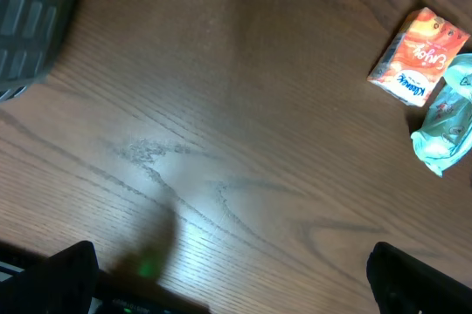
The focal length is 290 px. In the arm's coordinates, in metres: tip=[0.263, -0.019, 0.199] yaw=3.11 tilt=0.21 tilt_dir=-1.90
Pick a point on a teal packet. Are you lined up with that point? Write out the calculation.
Teal packet: pixel (456, 113)
Where the gripper would land: (218, 137)
Offset right in the picture ≈ 0.232 m
Offset up in the picture ≈ 0.030 m
Picture right, in the arm's axes = (cos(yaw), sin(yaw)) = (cos(3.11), sin(3.11)) = (-1.000, 0.032)
Picture up, in the arm's axes = (-sin(yaw), cos(yaw)) = (-0.032, -1.000)
Move = offset right × picture right + offset up × picture up = 0.232 × (-1.000, 0.032) + 0.030 × (-0.032, -1.000) = (-0.233, -0.023) m
Target = tip + move = (0.263, -0.019) + (-0.233, -0.023) = (0.030, -0.042) m
Length of the move = √((-0.233)² + (-0.023)²) = 0.234 m
Lined up (within 0.02 m)? 0.234 ≥ 0.02, so no
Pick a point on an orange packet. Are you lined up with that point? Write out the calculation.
Orange packet: pixel (417, 57)
Where the gripper would land: (218, 137)
Offset right in the picture ≈ 0.180 m
Offset up in the picture ≈ 0.082 m
Picture right, in the arm's axes = (cos(yaw), sin(yaw)) = (cos(3.11), sin(3.11)) = (-1.000, 0.032)
Picture up, in the arm's axes = (-sin(yaw), cos(yaw)) = (-0.032, -1.000)
Move = offset right × picture right + offset up × picture up = 0.180 × (-1.000, 0.032) + 0.082 × (-0.032, -1.000) = (-0.183, -0.076) m
Target = tip + move = (0.263, -0.019) + (-0.183, -0.076) = (0.080, -0.095) m
Length of the move = √((-0.183)² + (-0.076)²) = 0.198 m
Lined up (within 0.02 m)? 0.198 ≥ 0.02, so no
